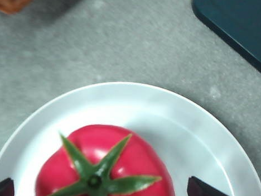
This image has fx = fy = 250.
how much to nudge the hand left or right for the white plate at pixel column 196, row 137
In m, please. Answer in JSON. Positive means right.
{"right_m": 0.066}
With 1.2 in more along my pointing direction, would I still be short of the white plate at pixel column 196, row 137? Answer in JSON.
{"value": true}
